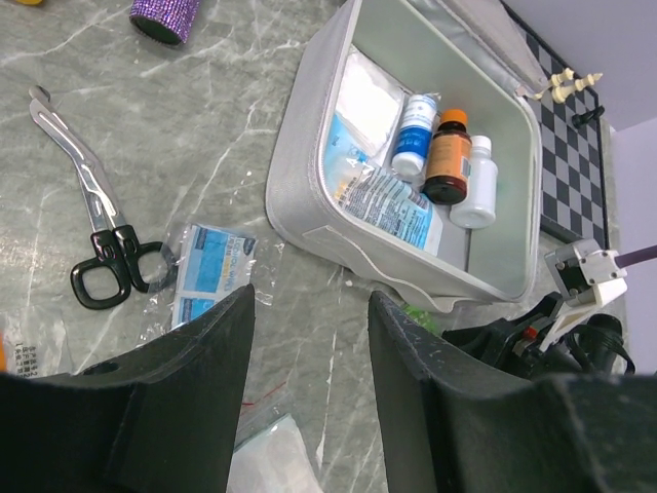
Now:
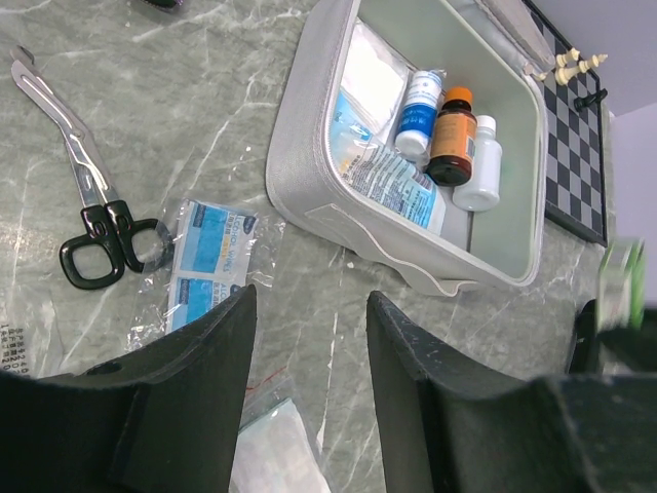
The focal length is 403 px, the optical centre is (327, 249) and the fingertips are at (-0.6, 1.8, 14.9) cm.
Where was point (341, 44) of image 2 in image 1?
[334, 73]
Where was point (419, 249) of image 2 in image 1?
[413, 267]
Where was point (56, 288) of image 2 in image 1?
[67, 308]
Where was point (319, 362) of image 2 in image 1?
[319, 377]
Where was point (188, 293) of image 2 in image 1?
[191, 312]
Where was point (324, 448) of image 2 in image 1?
[324, 463]
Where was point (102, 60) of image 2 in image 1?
[112, 95]
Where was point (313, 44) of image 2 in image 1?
[310, 73]
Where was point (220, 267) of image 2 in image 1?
[221, 287]
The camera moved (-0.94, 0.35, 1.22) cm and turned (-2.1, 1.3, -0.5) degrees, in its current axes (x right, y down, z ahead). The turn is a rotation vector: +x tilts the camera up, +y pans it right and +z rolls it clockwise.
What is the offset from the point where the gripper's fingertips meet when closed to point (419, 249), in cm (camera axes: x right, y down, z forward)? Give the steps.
Match in image 1: (413, 267)
Lens distortion: small
With the camera's turn undone = (413, 267) rotated by (2.1, -1.3, 0.5) degrees = (403, 253)
Shift in x = 403 - 419 = -16 px
Pixels from centre = 403 - 327 = 76 px
Depth = (focal length * move right - pixels from centre * move ahead) / shift = (403 * (-0.94) - 76 * 1.22) / (-16) = (-378.82 - 92.72) / (-16) = -471.54 / (-16) = 29.5 cm
Right of the camera = (x - centre x) * depth / focal length = (419 - 327) * 29.5 / 403 = 6.7 cm
Down from the camera = (y - centre y) * depth / focal length = (249 - 249) * 29.5 / 403 = 0.0 cm
Offset = (right, down, depth) - fingertips = (6.7, 0.0, 29.5) - (-0.6, 1.8, 14.9) = (7.3, -1.8, 14.6) cm
Would closing now pinch that exact spot? no
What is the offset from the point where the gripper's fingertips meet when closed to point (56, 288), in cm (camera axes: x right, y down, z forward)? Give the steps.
Match in image 1: (67, 308)
Lens distortion: small
With the camera's turn undone = (67, 308) rotated by (2.1, -1.3, 0.5) degrees = (55, 291)
Shift in y = 291 - 288 = 3 px, too small to triangulate
Estimated depth: about 22.3 cm
Right of the camera = (x - centre x) * depth / focal length = (56 - 327) * 22.3 / 403 = -15.0 cm
Down from the camera = (y - centre y) * depth / focal length = (288 - 249) * 22.3 / 403 = 2.2 cm
Offset = (right, down, depth) - fingertips = (-15.0, 2.2, 22.3) - (-0.6, 1.8, 14.9) = (-14.4, 0.4, 7.4) cm
Would closing now pinch that exact spot? no
